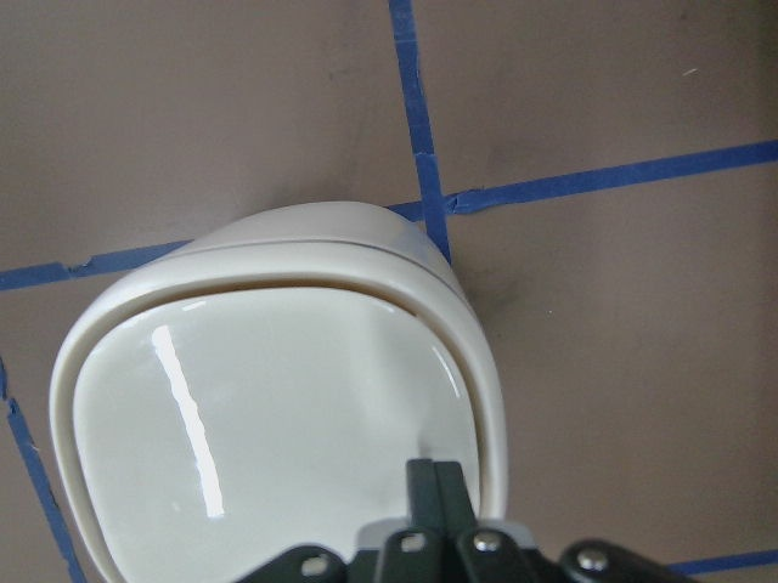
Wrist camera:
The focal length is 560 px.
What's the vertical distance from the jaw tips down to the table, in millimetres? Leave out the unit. 136
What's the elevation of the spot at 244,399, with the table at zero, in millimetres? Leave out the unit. 135
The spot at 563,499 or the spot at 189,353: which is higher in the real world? spot at 189,353
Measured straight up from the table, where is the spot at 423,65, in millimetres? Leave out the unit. 0
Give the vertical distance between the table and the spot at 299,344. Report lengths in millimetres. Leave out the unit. 135
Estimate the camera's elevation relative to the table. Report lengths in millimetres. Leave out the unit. 271
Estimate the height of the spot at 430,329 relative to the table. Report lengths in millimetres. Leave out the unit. 133
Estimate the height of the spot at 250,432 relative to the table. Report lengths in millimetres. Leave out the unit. 135
